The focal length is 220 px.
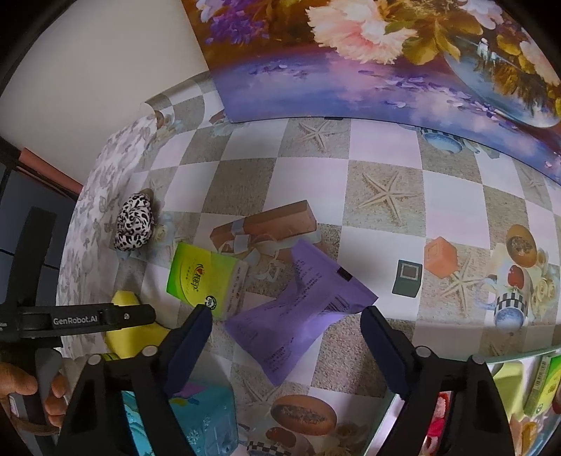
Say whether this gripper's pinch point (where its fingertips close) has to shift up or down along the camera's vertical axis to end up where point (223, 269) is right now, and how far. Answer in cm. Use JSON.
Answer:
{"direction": "up", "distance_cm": 2.0}

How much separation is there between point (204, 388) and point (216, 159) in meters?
0.23

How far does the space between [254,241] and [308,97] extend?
0.15m

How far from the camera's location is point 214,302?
149 mm

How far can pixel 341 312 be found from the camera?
119mm

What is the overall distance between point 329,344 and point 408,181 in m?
0.14

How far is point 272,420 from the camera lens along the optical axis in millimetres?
135

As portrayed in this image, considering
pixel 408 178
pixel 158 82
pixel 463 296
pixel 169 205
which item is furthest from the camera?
pixel 158 82

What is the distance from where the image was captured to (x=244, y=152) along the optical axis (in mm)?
207

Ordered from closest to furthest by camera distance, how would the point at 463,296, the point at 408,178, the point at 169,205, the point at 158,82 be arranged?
1. the point at 463,296
2. the point at 408,178
3. the point at 169,205
4. the point at 158,82

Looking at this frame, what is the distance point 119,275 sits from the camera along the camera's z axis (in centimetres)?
22.5

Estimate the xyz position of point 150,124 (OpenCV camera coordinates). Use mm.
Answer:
(-257, -236, 306)

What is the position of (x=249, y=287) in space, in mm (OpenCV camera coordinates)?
(-27, 32, 169)

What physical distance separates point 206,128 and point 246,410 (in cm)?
31.9

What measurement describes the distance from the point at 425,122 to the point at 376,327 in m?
0.19

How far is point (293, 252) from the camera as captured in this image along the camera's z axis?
140mm

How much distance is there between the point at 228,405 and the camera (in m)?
0.14

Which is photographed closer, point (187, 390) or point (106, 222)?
point (187, 390)

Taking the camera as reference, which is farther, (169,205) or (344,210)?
(169,205)

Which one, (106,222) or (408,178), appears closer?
(408,178)

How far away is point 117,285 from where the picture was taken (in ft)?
0.73

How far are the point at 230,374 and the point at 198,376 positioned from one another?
36 mm

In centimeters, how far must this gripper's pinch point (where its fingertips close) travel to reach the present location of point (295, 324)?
1.4

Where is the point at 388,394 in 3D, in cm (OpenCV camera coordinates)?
(7.7, 10.9, 11.8)

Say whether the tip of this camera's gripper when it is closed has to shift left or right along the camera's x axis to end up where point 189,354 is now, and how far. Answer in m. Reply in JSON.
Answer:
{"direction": "left", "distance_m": 0.042}

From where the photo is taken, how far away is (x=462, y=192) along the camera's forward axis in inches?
5.30

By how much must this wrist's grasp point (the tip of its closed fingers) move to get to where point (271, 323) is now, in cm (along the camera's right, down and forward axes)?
(-0.9, 1.2, 0.0)
